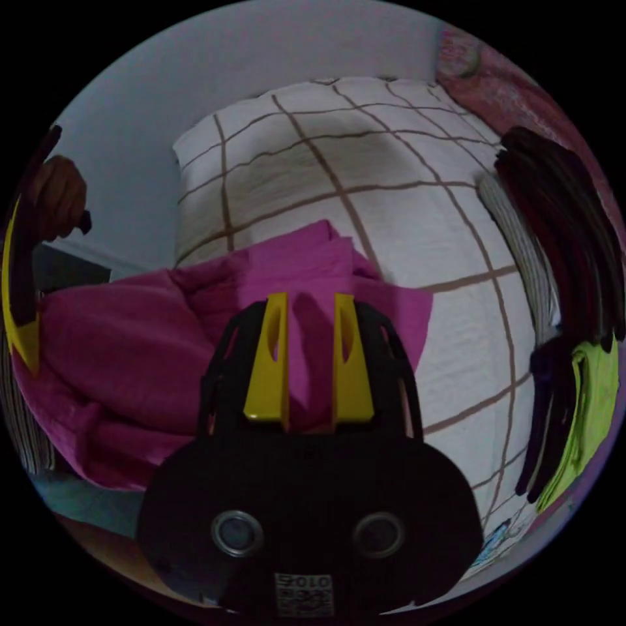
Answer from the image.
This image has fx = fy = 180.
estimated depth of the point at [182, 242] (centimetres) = 36.0
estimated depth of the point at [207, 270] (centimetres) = 29.9
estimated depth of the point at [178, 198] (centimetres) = 39.1
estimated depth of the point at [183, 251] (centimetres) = 35.5
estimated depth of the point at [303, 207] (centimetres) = 31.6
